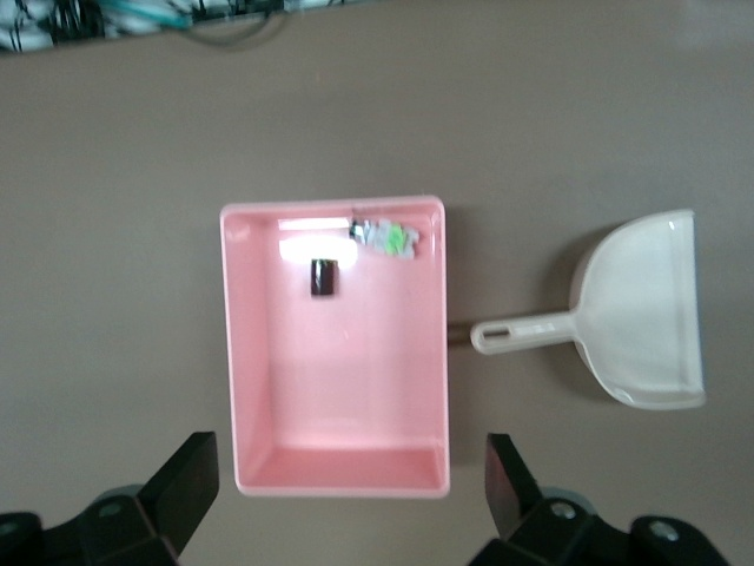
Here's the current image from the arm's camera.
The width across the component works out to 41 millimeters.
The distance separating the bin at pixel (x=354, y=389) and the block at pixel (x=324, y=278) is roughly 150 millimeters.
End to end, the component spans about 85 millimeters.
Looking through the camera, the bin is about 596 millimeters away.
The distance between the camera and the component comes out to 568 millimeters.
